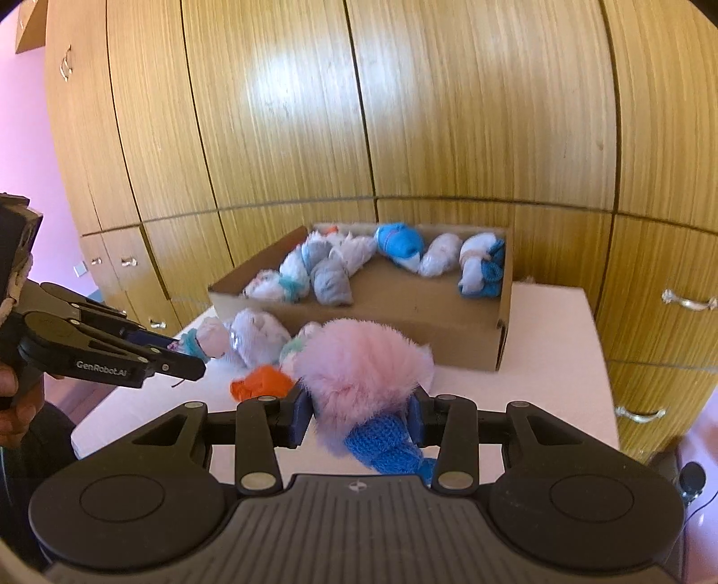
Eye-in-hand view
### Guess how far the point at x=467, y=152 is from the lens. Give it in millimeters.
362 mm.

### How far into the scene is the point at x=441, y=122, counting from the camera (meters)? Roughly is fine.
0.36 m.

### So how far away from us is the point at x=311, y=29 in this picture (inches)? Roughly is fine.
13 in.

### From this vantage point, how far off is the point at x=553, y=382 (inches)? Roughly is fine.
9 in.

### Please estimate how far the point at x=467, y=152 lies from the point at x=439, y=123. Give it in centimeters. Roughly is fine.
5 cm.

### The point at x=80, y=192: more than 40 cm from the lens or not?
Yes.

